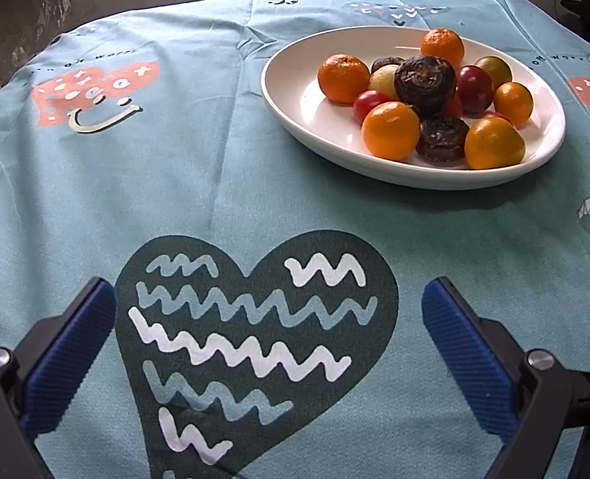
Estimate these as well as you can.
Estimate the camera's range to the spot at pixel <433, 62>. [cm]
around 23 centimeters
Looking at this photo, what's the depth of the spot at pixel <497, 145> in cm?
around 20 centimeters
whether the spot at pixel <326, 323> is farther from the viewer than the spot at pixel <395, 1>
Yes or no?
no
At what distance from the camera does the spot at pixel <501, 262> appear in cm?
around 19 centimeters
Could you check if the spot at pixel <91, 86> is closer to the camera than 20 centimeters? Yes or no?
no
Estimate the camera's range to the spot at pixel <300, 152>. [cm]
around 26 centimeters
